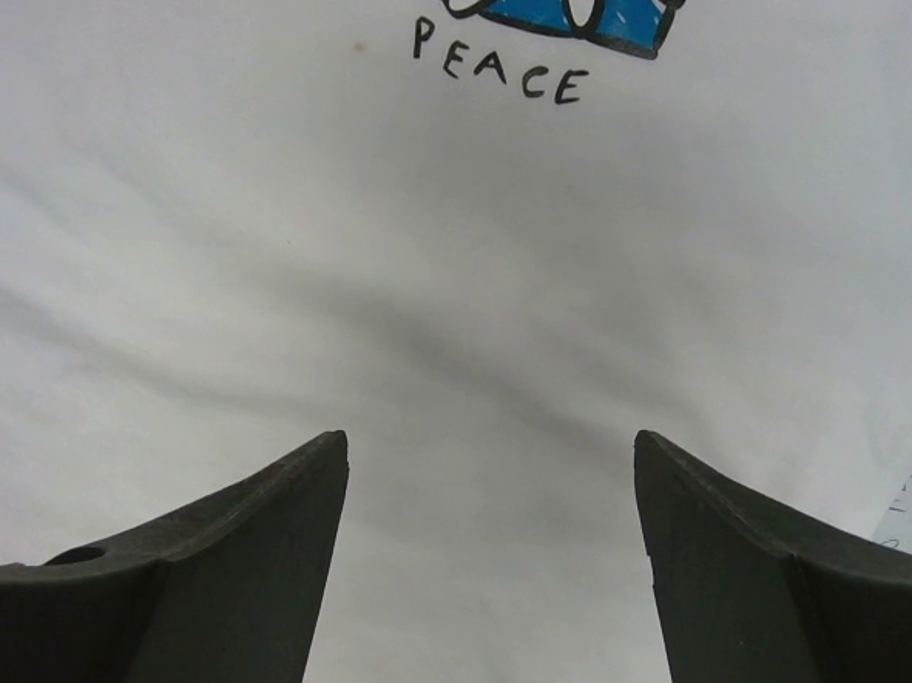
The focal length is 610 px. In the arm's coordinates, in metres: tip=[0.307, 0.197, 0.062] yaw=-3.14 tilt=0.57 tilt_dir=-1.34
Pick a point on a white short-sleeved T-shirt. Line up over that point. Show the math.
White short-sleeved T-shirt: pixel (491, 235)
Where the gripper would land: (511, 386)
Error right in the picture ≈ -0.006 m
Error up in the picture ≈ 0.046 m
Picture right, in the arm's axes = (cos(yaw), sin(yaw)) = (cos(-3.14), sin(-3.14)) = (-1.000, -0.002)
Picture up, in the arm's axes = (-sin(yaw), cos(yaw)) = (0.002, -1.000)
Move = error right × picture right + error up × picture up = -0.006 × (-1.000, -0.002) + 0.046 × (0.002, -1.000) = (0.006, -0.046) m
New position = tip + move = (0.307, 0.197) + (0.006, -0.046) = (0.313, 0.151) m
Distance to move = √(0.006² + (-0.046)²) = 0.046 m
Already lined up (within 0.02 m)? 0.046 ≥ 0.02, so no
